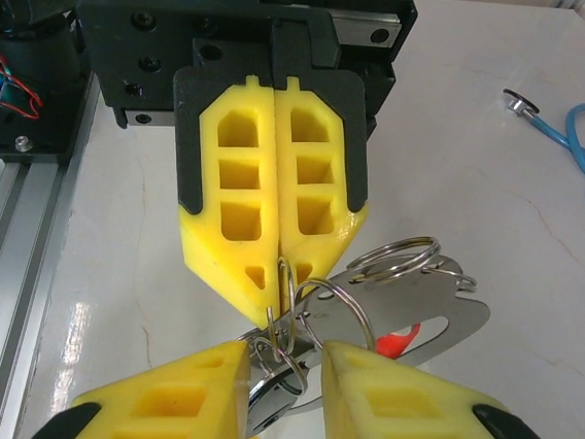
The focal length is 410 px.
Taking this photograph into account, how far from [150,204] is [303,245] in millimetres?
245

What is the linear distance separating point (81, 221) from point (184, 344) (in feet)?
0.423

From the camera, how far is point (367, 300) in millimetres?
125

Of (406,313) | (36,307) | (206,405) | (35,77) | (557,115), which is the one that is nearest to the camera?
(206,405)

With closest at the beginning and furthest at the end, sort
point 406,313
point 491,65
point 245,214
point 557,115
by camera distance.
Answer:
point 245,214 → point 406,313 → point 557,115 → point 491,65

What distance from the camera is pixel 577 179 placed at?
417 mm

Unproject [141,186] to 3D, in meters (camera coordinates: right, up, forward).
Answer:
(-0.125, 0.028, 0.331)

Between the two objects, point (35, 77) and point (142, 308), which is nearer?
point (142, 308)

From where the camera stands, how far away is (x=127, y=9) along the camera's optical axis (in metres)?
0.107

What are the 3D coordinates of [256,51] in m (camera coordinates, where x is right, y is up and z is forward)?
(-0.010, 0.049, 0.117)

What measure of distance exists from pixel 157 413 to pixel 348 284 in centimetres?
6.4

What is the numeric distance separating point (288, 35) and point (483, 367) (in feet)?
0.871

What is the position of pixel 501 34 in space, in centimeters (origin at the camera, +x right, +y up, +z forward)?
(30.1, 26.7, 58.6)

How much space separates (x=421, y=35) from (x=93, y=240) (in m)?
0.491

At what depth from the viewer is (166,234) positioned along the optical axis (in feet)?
1.007

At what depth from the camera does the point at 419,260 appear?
120 mm

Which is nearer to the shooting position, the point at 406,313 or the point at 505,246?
the point at 406,313

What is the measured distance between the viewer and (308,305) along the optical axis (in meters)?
0.110

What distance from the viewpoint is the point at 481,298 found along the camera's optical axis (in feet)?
1.040

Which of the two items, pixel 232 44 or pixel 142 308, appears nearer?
pixel 232 44

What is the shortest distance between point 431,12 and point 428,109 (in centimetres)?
23.9

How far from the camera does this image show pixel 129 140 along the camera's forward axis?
1.175 ft

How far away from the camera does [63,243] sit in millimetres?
291
